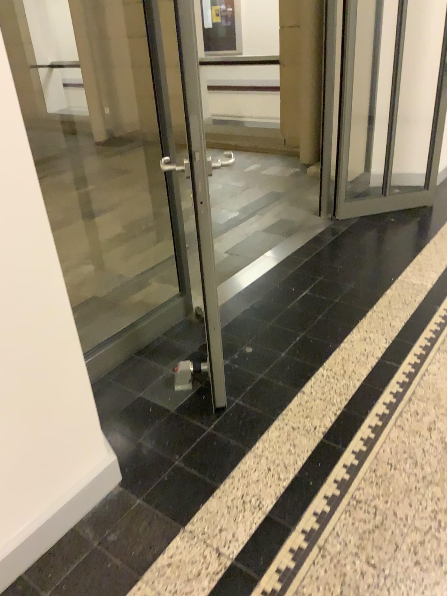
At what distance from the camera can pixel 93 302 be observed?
3031mm

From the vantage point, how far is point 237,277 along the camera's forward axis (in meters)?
3.20

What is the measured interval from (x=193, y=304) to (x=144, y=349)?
38 centimetres

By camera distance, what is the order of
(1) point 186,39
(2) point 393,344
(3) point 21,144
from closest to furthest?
(3) point 21,144 < (1) point 186,39 < (2) point 393,344

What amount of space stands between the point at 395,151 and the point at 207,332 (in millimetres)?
3017

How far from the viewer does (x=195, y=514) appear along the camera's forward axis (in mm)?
1700

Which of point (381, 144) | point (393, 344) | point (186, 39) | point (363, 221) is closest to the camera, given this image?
point (186, 39)

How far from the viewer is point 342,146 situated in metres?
3.62

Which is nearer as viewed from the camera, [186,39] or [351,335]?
[186,39]

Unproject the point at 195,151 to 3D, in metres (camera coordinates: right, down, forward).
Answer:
(-0.08, -0.44, 1.55)

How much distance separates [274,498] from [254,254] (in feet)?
6.71

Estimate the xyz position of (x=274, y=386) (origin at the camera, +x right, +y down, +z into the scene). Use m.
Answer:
(0.24, 0.43, 2.26)

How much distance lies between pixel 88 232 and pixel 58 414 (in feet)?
2.95

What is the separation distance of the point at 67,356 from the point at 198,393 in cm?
86

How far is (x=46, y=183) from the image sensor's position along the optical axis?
76.3 inches

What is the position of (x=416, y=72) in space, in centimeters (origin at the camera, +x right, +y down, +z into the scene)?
(159, -179, 404)

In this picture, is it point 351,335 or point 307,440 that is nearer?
point 307,440

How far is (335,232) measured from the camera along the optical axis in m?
3.74

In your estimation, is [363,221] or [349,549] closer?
[349,549]

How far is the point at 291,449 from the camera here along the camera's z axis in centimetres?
192

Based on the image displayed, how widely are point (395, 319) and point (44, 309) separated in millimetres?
1917

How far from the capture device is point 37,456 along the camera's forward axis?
151 centimetres

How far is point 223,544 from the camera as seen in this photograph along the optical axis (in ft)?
5.23
